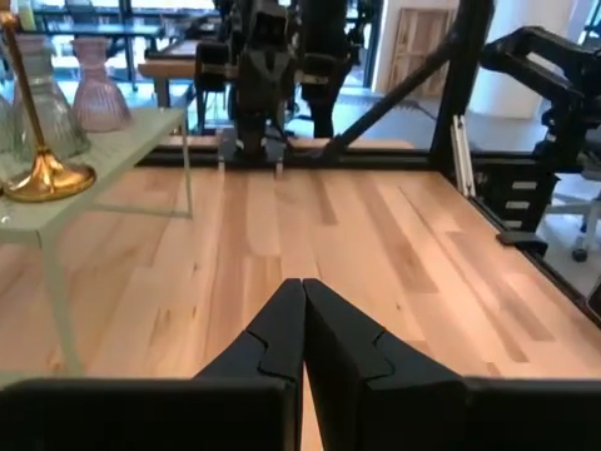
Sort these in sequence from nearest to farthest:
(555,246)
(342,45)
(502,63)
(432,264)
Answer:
(432,264) → (502,63) → (342,45) → (555,246)

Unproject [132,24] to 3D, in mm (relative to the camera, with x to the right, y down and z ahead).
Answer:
(-1802, -2153, 4192)

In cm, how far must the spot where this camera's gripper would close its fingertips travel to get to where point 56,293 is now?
24.5

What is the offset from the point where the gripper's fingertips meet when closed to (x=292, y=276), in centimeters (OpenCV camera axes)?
(-1.2, 4.0, 37.4)

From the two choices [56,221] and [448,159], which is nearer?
[56,221]

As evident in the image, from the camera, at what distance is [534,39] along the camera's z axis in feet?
2.930

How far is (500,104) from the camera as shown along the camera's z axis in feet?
13.928

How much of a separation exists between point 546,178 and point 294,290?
0.891 m

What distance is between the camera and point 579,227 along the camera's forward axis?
252.9 cm

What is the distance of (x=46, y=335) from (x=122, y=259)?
13.5 cm

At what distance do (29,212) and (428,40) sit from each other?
561.7 cm

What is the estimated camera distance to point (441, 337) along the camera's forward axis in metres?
0.413

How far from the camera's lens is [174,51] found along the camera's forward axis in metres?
2.082

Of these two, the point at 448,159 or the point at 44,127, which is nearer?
the point at 44,127

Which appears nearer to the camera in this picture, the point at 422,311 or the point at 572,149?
the point at 422,311

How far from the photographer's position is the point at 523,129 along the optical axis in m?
3.889

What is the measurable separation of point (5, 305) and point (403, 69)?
554.2 cm

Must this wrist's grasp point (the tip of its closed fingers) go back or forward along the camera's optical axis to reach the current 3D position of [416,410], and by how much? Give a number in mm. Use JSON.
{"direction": "back", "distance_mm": 66}

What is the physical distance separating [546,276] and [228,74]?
0.475m

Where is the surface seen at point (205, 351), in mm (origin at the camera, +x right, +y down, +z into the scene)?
(-88, 117, 370)

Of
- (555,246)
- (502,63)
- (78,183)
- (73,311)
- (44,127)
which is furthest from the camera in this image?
(555,246)

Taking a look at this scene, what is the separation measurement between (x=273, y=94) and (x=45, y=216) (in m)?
0.341

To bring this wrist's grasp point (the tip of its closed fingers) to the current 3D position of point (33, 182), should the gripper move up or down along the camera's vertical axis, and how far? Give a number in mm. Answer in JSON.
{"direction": "up", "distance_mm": 53}

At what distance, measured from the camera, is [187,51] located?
2.071 metres

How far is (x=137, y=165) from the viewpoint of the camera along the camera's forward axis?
764 mm

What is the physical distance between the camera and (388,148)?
0.867 metres

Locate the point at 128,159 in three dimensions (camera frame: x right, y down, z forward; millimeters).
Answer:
(-163, -62, 371)
